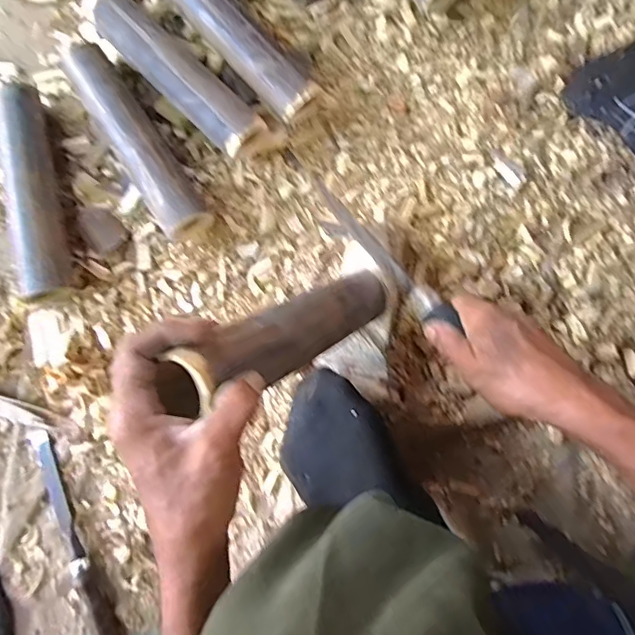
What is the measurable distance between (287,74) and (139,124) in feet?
0.583

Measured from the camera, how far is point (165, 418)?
1.082 ft

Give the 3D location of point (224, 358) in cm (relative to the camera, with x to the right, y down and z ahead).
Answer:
(-6.3, 2.6, 34.9)

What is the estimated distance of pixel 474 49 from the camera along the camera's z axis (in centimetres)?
61.5

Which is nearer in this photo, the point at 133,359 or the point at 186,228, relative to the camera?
the point at 133,359

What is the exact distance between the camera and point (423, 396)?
1.932 feet

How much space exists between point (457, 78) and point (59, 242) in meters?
0.519

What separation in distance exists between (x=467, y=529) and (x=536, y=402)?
0.833 feet

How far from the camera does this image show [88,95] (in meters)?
0.560

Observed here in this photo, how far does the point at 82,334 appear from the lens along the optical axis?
581 millimetres

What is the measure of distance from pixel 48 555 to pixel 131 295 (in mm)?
286

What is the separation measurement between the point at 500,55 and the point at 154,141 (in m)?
0.444

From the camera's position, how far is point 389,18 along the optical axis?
0.613m

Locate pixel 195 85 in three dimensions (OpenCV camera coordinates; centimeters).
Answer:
(-13.9, -26.4, 54.8)

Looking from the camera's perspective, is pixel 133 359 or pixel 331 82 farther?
pixel 331 82

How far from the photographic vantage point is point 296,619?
0.716ft

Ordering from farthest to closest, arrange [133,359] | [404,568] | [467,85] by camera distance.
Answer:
[467,85], [133,359], [404,568]

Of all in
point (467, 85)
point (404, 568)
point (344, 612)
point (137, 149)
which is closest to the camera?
point (344, 612)

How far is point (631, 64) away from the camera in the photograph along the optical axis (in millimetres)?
546

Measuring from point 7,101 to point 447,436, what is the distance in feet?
2.048

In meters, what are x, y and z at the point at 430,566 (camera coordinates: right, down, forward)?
(0.053, 0.115, 0.259)

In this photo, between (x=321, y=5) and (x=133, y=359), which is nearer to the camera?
(x=133, y=359)

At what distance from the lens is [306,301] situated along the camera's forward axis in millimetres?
434
